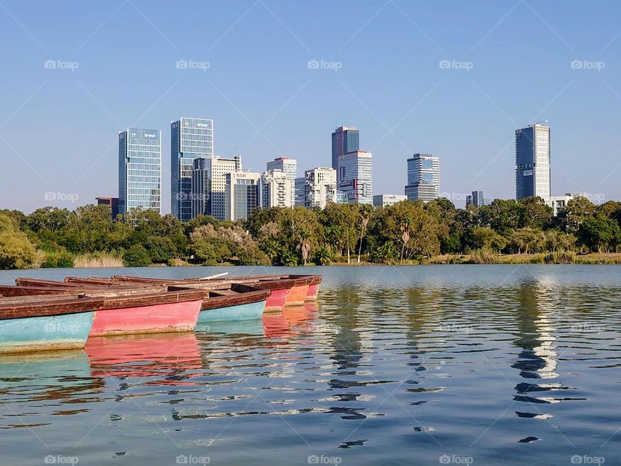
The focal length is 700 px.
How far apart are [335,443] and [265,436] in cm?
100

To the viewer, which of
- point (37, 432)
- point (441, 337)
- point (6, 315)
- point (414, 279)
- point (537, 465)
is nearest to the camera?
point (537, 465)

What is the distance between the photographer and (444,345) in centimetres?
1813

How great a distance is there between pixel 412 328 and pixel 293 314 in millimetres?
7230

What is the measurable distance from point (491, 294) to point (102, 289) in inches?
956

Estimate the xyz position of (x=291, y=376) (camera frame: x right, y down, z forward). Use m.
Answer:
(-0.38, 2.81, 13.78)

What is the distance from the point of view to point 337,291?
44.7 metres

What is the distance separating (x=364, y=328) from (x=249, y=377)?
9.43 m

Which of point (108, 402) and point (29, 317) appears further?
point (29, 317)

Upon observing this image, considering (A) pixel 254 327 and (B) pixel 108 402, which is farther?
(A) pixel 254 327

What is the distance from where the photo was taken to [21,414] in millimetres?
10680

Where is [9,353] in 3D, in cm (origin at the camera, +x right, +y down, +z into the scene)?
(-717, 286, 1675)

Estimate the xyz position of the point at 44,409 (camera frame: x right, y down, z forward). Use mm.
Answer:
(-4161, 2763, 10992)

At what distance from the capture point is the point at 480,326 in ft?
74.9

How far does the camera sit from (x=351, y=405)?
36.3 feet

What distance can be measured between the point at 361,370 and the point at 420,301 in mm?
21368

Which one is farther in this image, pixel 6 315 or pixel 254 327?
pixel 254 327

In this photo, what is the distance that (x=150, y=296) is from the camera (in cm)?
1998

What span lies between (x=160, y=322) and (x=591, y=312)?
56.3 feet

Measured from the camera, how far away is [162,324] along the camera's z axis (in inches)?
806

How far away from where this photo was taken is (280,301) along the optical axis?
99.3 ft

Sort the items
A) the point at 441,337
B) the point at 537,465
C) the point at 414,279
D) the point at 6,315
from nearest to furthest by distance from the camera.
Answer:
the point at 537,465, the point at 6,315, the point at 441,337, the point at 414,279

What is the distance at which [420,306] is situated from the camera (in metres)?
31.9
